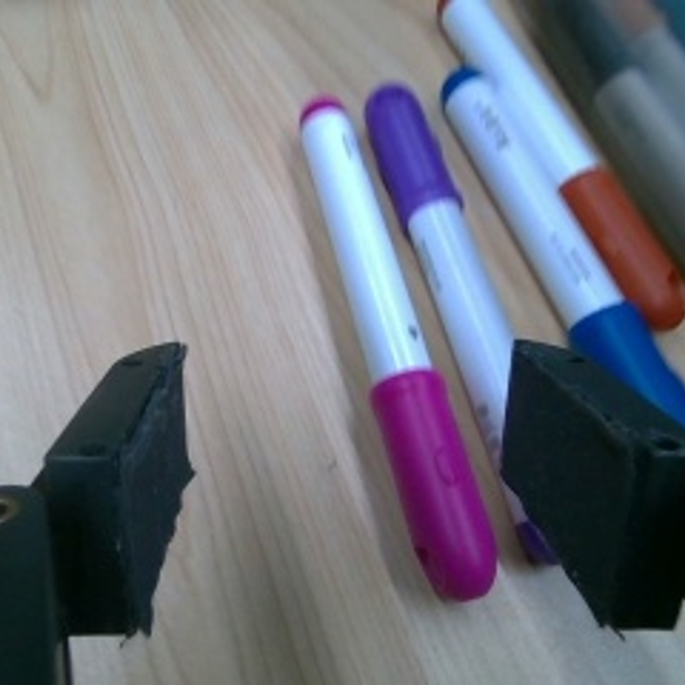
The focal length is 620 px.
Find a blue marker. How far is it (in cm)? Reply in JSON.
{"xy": [603, 321], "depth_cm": 14.9}
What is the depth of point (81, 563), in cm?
6.7
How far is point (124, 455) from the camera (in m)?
0.067
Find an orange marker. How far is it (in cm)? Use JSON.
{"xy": [635, 261], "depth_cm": 15.6}
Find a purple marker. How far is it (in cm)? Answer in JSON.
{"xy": [426, 198], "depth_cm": 16.1}
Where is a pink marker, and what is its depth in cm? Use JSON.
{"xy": [409, 398], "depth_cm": 13.4}
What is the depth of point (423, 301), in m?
0.163
